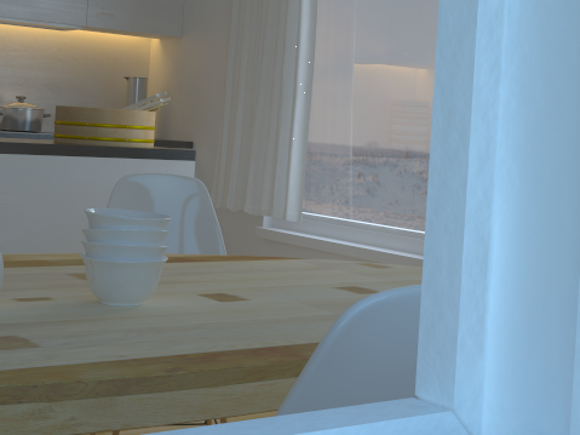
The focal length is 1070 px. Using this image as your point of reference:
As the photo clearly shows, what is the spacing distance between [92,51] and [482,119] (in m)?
6.31

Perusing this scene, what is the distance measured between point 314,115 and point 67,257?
9.75ft

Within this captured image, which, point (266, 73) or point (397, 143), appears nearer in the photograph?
point (397, 143)

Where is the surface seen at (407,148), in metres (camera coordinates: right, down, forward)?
(0.52, -0.31, 4.75)

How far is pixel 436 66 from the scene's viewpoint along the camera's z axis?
8.6 inches

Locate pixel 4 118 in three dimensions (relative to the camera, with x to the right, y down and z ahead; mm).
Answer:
(-1544, -540, 5841)

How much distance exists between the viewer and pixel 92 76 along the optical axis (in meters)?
6.35

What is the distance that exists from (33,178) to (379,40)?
6.21ft

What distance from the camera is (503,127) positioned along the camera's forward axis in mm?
214

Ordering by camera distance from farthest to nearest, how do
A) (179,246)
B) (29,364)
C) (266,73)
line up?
(266,73) → (179,246) → (29,364)

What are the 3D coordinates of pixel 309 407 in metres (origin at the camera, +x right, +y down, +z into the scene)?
(0.02, 0.18, 1.05)

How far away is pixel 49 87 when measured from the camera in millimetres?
6201

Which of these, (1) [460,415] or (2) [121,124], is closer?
(1) [460,415]

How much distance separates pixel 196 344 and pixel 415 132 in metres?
3.25

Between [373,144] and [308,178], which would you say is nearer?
[373,144]

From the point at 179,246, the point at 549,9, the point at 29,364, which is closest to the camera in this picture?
the point at 549,9

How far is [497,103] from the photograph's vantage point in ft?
0.70

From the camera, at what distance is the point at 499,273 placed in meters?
0.22

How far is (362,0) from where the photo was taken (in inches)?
197

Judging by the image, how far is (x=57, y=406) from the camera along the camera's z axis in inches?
52.2

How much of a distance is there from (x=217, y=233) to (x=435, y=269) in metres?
2.90

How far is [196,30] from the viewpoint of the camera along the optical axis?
6.09m

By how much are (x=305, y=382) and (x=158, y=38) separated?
18.2 feet
